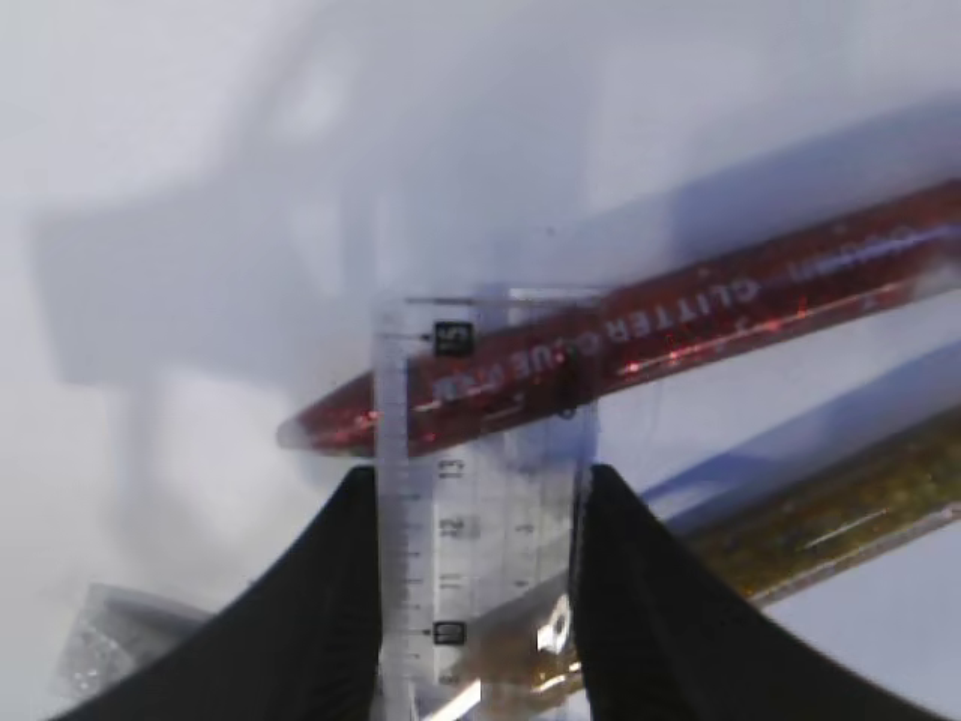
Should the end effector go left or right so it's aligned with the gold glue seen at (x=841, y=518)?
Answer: Right.
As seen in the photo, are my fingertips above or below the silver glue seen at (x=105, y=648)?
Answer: Above.
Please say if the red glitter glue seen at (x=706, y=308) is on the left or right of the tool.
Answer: Right.
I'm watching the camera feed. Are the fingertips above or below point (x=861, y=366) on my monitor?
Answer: Below.
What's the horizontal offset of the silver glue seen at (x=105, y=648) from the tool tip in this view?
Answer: Left by 0.062 metres.
